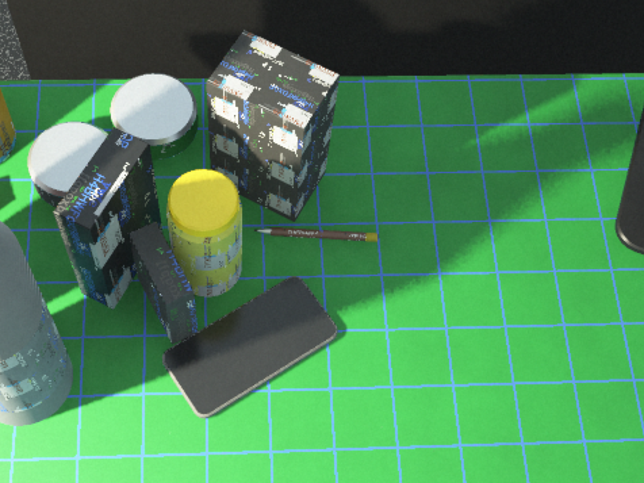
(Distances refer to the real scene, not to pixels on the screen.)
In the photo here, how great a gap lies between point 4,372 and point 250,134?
0.292 meters

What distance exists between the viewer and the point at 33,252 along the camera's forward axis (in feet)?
3.090

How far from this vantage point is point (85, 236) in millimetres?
794

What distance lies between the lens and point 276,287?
0.935m

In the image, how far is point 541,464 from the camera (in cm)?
88.6

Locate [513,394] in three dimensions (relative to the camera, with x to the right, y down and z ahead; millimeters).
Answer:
(173, 139, 914)

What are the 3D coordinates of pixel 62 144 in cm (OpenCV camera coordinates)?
(-24.8, -9.3, 95.7)

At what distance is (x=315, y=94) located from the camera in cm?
84.7

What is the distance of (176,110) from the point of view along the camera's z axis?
3.226 feet

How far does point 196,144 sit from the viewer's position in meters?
1.009

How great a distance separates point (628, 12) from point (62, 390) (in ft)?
3.544

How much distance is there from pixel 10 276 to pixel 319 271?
13.90 inches

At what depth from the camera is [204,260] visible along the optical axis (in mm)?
859

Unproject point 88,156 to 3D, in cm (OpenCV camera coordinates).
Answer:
(-22.2, -8.1, 95.3)

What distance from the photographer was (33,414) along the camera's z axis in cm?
84.8
